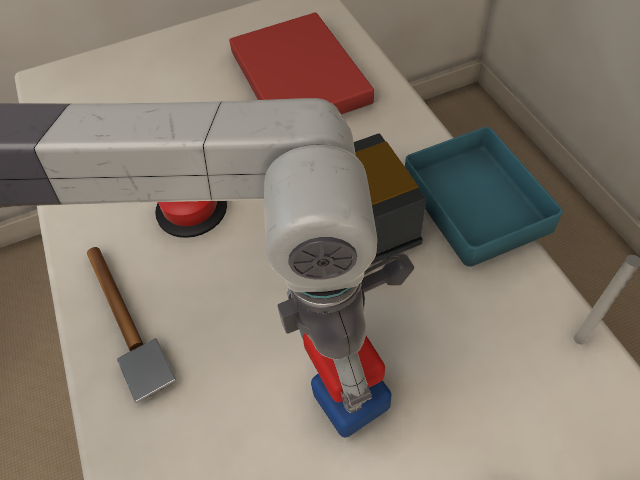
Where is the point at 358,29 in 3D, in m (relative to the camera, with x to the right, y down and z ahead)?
(0.071, -0.388, 1.069)

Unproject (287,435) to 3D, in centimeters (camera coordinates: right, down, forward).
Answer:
(-3.6, 21.8, 64.6)

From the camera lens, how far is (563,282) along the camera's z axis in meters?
0.74

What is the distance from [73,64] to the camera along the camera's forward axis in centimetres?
106.1

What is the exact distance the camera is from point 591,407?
2.110ft

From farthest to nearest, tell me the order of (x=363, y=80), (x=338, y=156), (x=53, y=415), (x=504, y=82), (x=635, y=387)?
1. (x=504, y=82)
2. (x=53, y=415)
3. (x=363, y=80)
4. (x=635, y=387)
5. (x=338, y=156)

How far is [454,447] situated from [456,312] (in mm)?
166

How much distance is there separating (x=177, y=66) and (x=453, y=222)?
23.33 inches

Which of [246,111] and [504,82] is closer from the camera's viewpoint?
[246,111]

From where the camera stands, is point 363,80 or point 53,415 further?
point 53,415

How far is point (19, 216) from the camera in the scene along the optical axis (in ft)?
5.89

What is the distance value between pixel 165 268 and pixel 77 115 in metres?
0.40

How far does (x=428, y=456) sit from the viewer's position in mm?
624

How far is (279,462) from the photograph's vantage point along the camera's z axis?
2.067 feet

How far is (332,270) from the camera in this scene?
39.8 cm

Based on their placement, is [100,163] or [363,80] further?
[363,80]

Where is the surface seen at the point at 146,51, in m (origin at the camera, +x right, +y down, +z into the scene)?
(-0.320, -0.348, 1.071)

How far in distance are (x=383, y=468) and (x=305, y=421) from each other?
0.325 feet

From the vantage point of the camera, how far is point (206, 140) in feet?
1.33

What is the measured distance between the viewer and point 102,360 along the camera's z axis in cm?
71.3

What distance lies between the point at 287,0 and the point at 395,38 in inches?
32.44

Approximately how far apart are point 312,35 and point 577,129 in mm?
1080

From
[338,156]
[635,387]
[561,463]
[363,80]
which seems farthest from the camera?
[363,80]
